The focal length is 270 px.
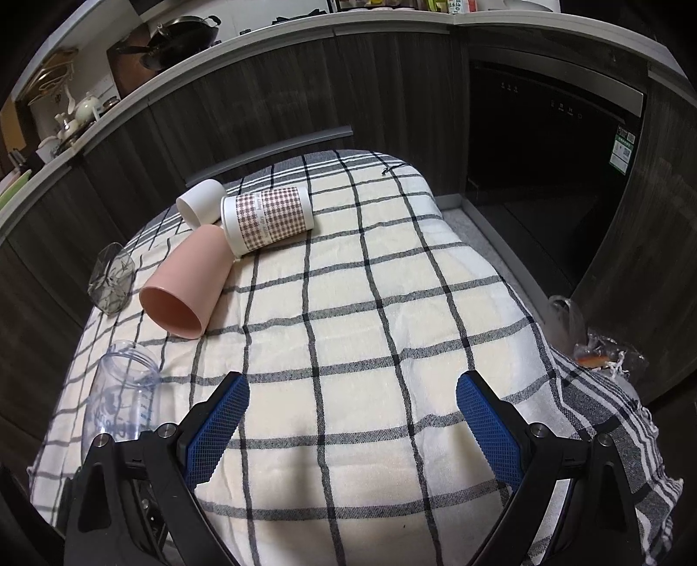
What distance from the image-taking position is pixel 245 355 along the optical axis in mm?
207

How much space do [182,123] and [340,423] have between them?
0.893m

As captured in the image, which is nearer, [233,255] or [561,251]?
[233,255]

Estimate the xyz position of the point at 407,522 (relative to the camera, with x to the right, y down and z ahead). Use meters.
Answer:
(0.032, 0.132, 0.116)

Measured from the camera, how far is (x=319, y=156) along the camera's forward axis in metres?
0.444

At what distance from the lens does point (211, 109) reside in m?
0.563

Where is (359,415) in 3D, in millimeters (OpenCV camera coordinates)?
(4, 76, 166)

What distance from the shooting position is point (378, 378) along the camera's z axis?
18.1 cm

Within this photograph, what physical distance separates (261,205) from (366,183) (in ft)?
0.536

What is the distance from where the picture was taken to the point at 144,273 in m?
0.319

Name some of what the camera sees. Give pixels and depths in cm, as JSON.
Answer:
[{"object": "checked cloth", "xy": [370, 305], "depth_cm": 22.0}]

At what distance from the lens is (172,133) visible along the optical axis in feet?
1.879

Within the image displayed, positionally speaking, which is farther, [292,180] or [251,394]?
[292,180]

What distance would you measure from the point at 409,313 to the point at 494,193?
29.88 inches

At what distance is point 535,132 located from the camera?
44.2 centimetres

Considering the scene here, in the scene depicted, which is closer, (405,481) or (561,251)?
(405,481)

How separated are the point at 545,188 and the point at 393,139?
0.501 meters

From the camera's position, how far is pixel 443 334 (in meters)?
0.193
